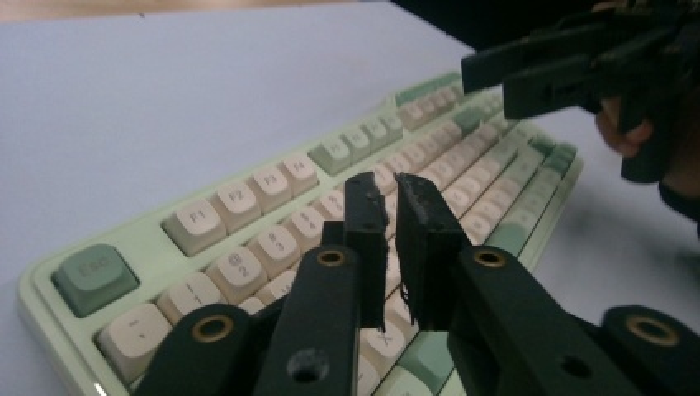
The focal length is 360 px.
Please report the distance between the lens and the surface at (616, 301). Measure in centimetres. 23.9 cm.
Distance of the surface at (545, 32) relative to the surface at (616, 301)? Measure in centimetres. 18.6 cm.
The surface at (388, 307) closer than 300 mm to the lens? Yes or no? Yes.
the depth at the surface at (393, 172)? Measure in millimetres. 204 mm.
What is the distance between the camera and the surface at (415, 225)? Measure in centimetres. 8.4 cm.
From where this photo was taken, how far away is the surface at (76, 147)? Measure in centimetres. 19.5 cm.
